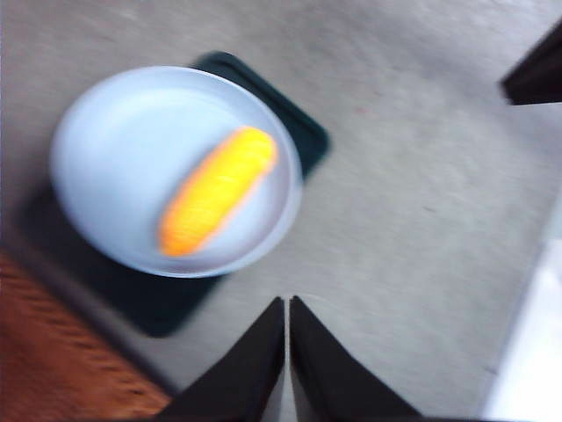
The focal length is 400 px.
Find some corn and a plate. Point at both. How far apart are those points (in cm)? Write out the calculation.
Corn: at (217, 188), depth ~ 33.9 cm
Plate: at (114, 141), depth ~ 36.7 cm
Offset across the image ~ 10.8 cm
Depth offset = 36.7 - 33.9 = 2.8 cm
Total distance = sqrt(offset across the image**2 + depth offset**2) = sqrt(10.8**2 + 2.8**2) = 11.2 cm
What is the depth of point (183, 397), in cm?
7.2
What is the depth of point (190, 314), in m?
0.332
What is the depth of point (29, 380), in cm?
28.5
